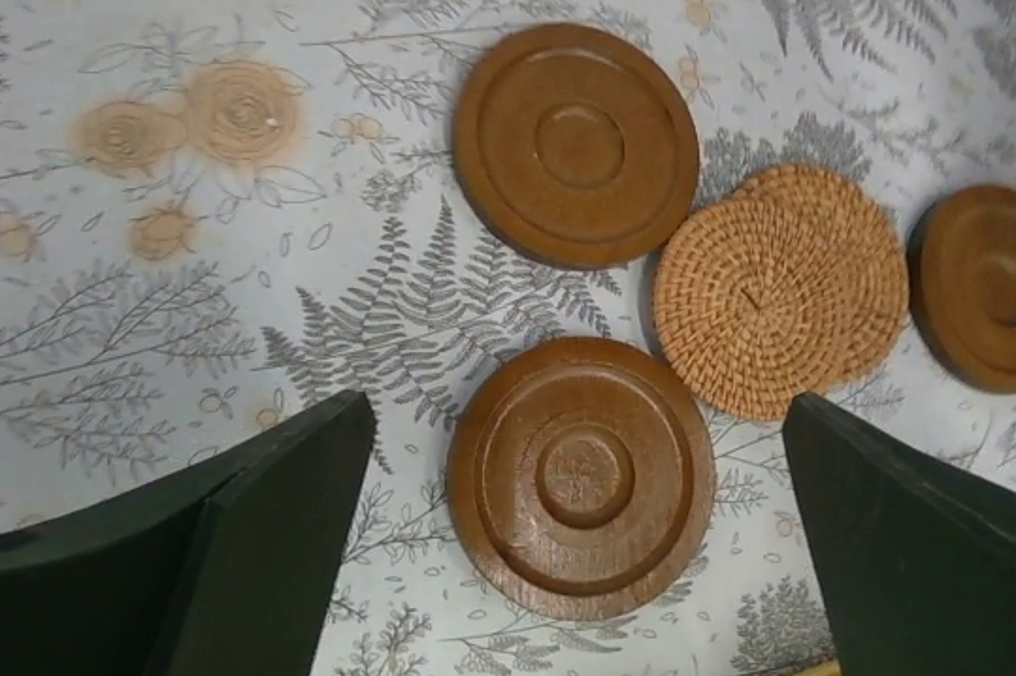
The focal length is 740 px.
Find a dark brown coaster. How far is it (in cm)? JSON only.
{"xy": [998, 283], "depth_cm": 37.3}
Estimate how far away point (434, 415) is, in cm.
28.3
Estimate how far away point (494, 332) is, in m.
0.30
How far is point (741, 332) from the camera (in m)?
0.32
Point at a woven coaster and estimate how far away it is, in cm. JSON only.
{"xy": [751, 292], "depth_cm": 32.1}
